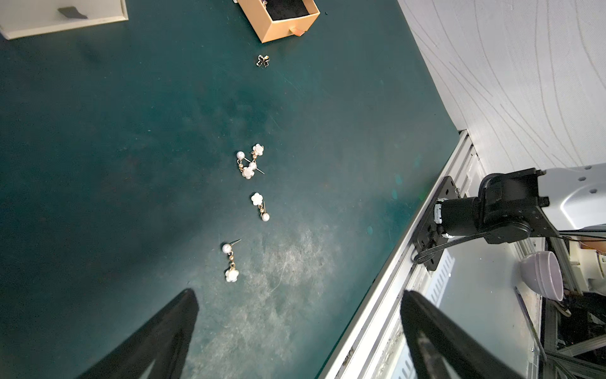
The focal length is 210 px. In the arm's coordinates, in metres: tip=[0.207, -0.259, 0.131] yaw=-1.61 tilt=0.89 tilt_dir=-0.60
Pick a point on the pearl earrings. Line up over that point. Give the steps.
Pearl earrings: at (249, 165)
Going straight down, the gripper lands at: (229, 273)
Error right in the picture: about 0.013 m
Error up in the picture: about 0.099 m
Picture right, in the arm's axes = (cos(yaw), sin(yaw)) = (cos(-1.61), sin(-1.61)) = (-0.039, -0.999)
Picture up, in the arm's axes = (-sin(yaw), cos(yaw)) = (0.999, -0.039)
Move = error right * picture right + error up * picture up = 0.013 * (-0.039, -0.999) + 0.099 * (0.999, -0.039) = (0.098, -0.017) m
Target = tip + move = (0.207, -0.259) + (0.098, -0.017) = (0.305, -0.276) m
Length of the move = sqrt(0.098^2 + (-0.017)^2) = 0.099 m
Lined up to begin with (within 0.02 m)? 0.099 >= 0.02, so no
